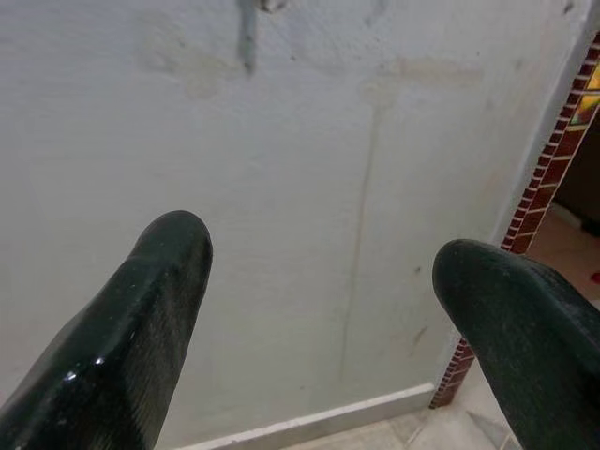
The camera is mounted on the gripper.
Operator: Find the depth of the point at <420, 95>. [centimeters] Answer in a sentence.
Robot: The point at <420, 95> is at a depth of 46.4 centimeters.
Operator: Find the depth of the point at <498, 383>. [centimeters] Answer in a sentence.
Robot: The point at <498, 383> is at a depth of 7.8 centimeters.
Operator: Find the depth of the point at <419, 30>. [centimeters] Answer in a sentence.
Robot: The point at <419, 30> is at a depth of 41.8 centimeters.
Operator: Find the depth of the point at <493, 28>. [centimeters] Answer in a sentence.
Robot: The point at <493, 28> is at a depth of 44.2 centimeters.
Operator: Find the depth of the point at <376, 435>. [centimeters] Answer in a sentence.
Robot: The point at <376, 435> is at a depth of 86.9 centimeters.
